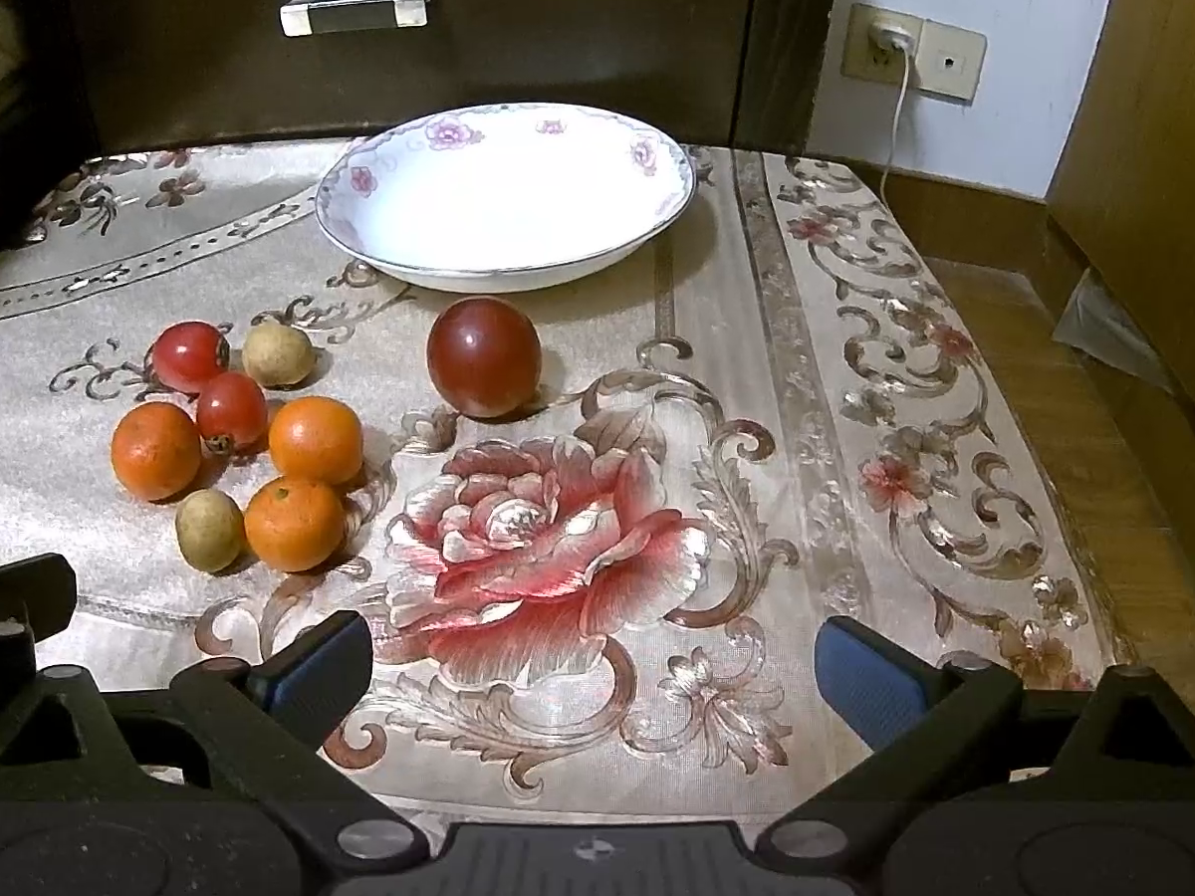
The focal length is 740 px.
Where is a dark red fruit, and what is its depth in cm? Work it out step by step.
Position in the image: (485, 357)
Edges: (484, 297), (484, 419)
Size in pixels = 419 - 297 = 122 px
True size: about 4.2 cm
Depth = focal length * true size / size in pixels = 740 * 4.2 / 122 = 25.5 cm
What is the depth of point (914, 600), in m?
0.209
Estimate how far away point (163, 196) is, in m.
0.384
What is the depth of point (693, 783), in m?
0.172
